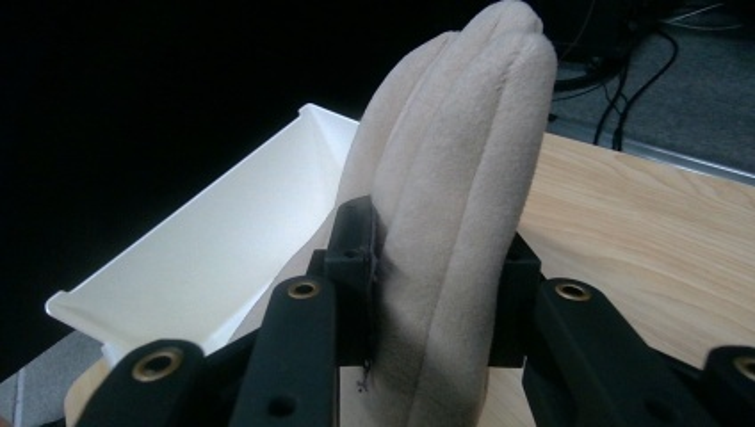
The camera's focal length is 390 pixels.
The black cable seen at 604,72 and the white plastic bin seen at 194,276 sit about 1593 mm from each other.
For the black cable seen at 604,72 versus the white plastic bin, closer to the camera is the white plastic bin.
